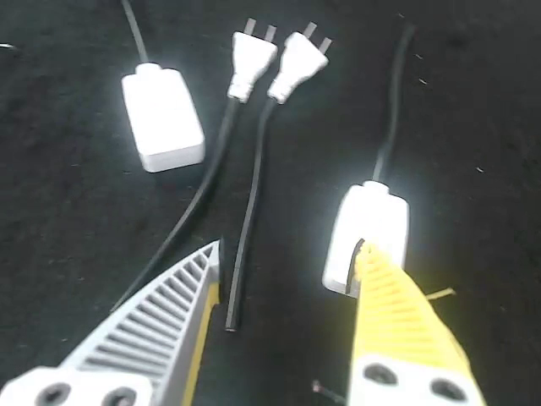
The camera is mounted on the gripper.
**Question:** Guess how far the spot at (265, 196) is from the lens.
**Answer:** 20.3 centimetres.

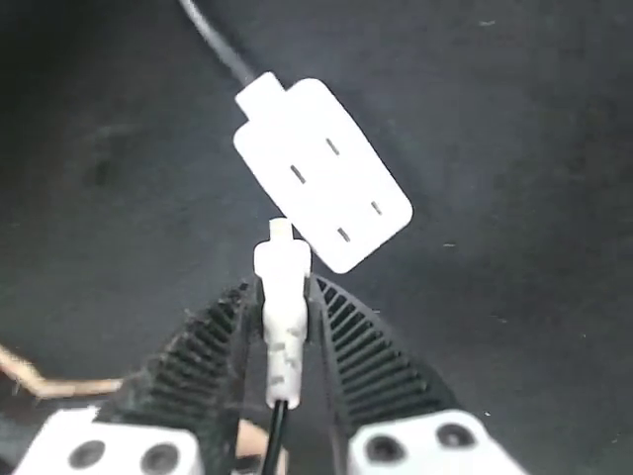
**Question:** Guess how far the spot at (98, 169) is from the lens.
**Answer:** 14.0 centimetres.

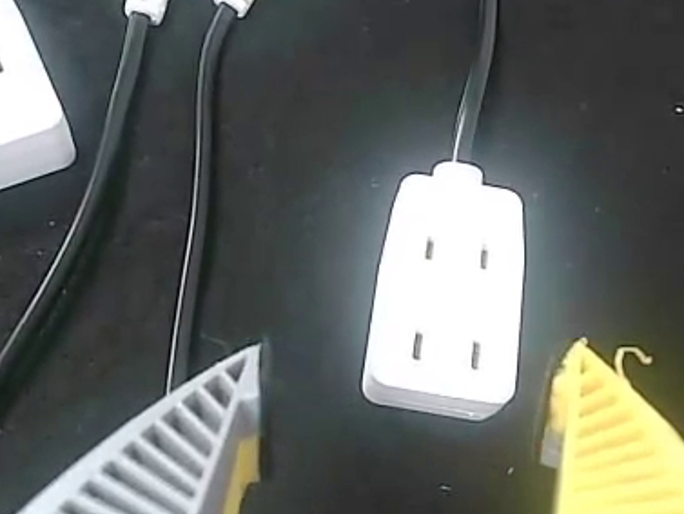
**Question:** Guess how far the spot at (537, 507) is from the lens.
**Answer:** 17.7 centimetres.

